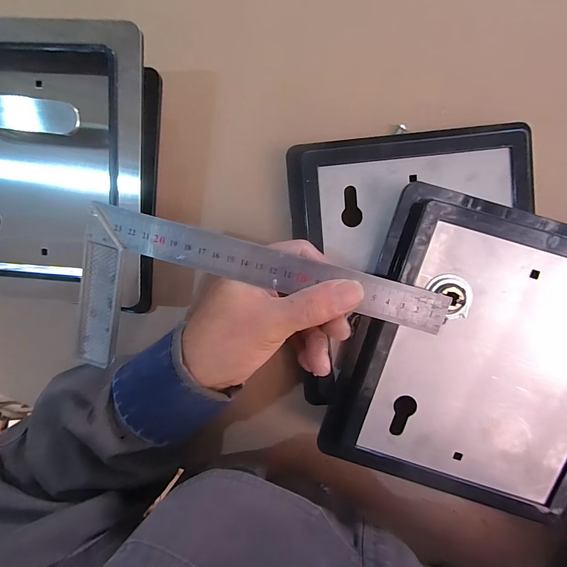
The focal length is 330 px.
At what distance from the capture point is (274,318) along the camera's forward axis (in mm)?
207

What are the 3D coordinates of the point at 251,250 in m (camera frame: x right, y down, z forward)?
(-0.022, -0.022, 0.217)

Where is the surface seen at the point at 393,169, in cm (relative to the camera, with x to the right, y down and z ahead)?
(8.5, -8.8, 25.2)

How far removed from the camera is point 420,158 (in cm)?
25.1

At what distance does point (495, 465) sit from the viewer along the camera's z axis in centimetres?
24.1

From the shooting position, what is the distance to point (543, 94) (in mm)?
491

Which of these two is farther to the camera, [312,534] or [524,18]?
[524,18]

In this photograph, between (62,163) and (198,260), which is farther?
(62,163)

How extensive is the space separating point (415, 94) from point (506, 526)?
68.5 cm

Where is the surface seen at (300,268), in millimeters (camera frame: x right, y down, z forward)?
(11, -10, 220)

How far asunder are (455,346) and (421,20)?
63.8cm

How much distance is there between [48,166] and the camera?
1.132 feet

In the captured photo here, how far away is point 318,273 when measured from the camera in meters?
0.219

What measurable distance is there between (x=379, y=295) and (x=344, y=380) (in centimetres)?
7.4

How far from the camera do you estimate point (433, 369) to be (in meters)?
0.232

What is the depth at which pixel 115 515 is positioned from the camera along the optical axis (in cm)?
24.2

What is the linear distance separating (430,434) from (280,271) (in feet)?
0.539

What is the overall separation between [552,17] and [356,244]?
0.526 m

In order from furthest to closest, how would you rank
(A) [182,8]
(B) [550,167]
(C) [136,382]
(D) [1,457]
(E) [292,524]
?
(A) [182,8] > (B) [550,167] > (D) [1,457] > (C) [136,382] > (E) [292,524]

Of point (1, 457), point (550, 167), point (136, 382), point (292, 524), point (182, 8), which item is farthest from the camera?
point (182, 8)

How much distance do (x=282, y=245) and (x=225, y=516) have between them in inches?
6.74

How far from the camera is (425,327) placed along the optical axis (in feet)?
0.724
